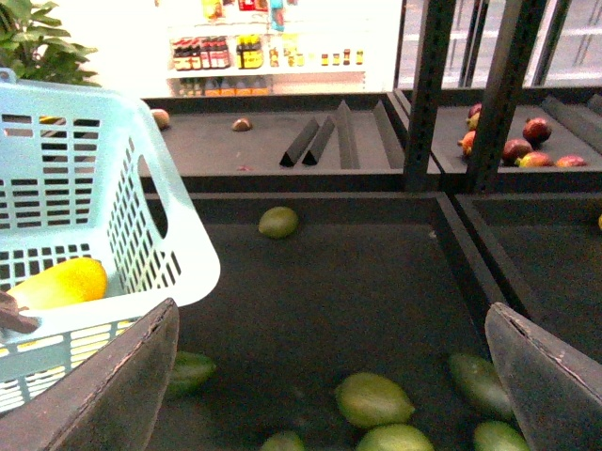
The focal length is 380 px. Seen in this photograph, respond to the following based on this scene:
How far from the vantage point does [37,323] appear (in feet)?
0.65

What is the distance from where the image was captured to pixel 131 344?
3.08 inches

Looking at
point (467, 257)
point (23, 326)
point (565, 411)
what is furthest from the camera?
point (467, 257)

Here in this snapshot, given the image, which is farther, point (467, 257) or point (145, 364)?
point (467, 257)

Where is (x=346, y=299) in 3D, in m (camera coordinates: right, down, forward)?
(0.081, 0.124, 0.673)

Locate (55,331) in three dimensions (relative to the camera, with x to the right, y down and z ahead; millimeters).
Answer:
(-135, 56, 204)

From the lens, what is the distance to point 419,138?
32.19 inches

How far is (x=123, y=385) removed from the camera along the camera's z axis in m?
0.07

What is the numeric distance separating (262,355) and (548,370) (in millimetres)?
523

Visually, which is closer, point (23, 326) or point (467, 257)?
point (23, 326)

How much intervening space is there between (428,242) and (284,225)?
31.3cm

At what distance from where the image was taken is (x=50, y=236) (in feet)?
1.48

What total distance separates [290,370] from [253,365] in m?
0.05

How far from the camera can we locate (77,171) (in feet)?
1.40

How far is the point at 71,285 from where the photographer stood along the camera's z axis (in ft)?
1.18

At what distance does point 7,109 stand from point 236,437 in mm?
431

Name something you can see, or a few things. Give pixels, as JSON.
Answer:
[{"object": "basket", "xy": [179, 272]}]

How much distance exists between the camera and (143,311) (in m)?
0.23
